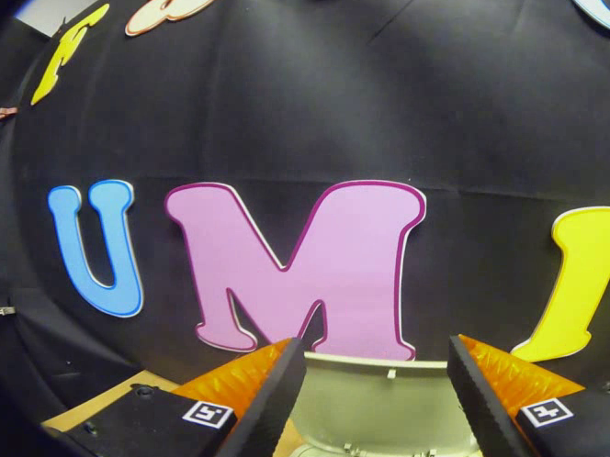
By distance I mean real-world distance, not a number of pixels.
How far is pixel (571, 162) away from pixel (457, 310)?
Answer: 24.8 centimetres.
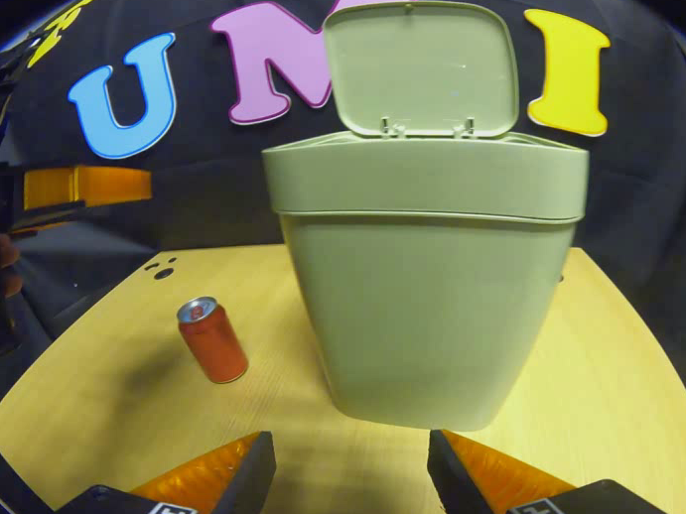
How far is pixel (560, 227) away from pixel (529, 189)?
Answer: 3.4 centimetres.
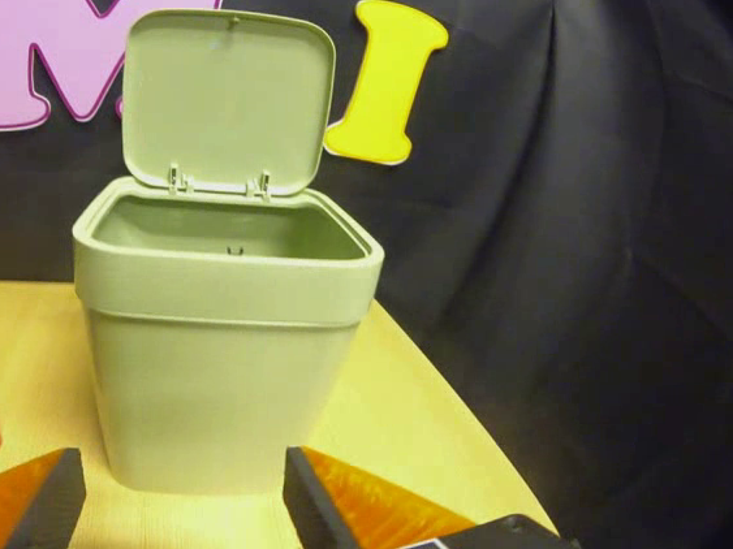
How far is pixel (508, 180) away from pixel (352, 396)?
Answer: 55.0 centimetres.
